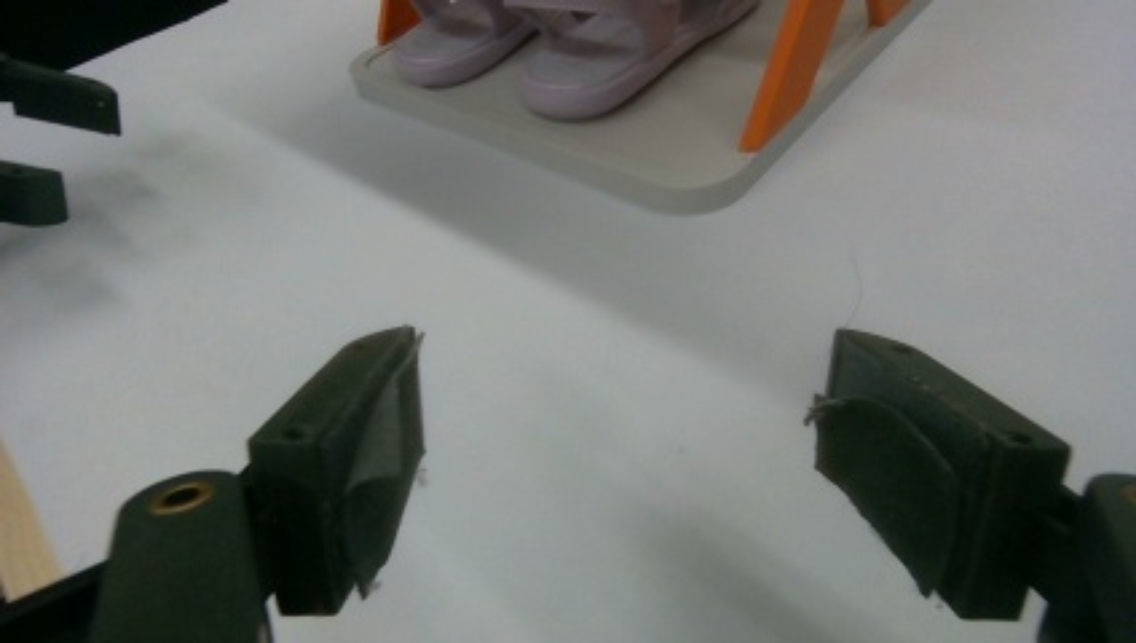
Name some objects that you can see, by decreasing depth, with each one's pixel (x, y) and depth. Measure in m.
light purple sandal: [459, 41], 0.288 m
light purple sandal: [596, 57], 0.256 m

